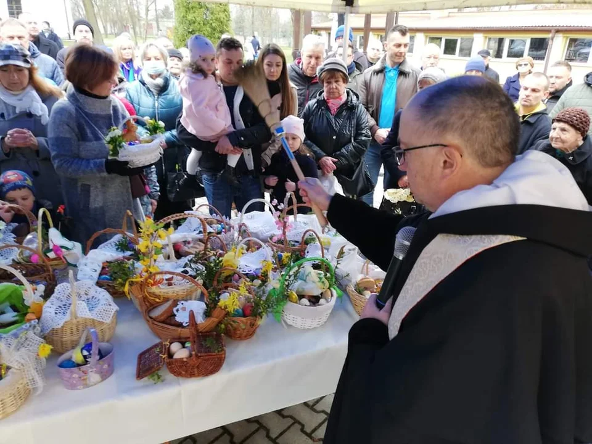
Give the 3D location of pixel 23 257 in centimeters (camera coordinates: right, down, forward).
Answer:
(-138, 18, 202)

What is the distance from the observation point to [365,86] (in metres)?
4.79

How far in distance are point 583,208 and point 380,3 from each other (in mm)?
4020

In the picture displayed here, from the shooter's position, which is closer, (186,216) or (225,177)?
(186,216)

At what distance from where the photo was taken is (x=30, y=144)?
2805mm

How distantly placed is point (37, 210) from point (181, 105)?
64.7 inches

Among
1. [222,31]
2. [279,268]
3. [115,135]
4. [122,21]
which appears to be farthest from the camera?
[122,21]

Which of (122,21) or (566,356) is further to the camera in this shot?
(122,21)

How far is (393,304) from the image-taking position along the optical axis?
128cm

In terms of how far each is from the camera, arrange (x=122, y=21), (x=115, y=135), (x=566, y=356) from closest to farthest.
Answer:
1. (x=566, y=356)
2. (x=115, y=135)
3. (x=122, y=21)

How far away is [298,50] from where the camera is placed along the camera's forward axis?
1076 cm

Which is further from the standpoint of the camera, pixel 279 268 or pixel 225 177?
pixel 225 177

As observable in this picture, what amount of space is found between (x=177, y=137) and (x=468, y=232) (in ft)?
10.8

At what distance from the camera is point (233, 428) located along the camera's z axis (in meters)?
2.25

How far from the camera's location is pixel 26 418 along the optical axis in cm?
136

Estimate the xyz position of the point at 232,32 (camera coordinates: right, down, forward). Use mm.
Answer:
(-2558, -7650, 16250)

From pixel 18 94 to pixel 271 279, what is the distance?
7.99 ft

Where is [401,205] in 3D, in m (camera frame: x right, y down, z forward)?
(0.97, -0.15, 3.70)

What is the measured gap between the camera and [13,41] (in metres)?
3.98

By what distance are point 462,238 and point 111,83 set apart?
2482 millimetres

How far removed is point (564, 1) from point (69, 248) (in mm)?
3914

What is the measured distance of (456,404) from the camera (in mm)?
996

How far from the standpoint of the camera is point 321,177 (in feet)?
12.4
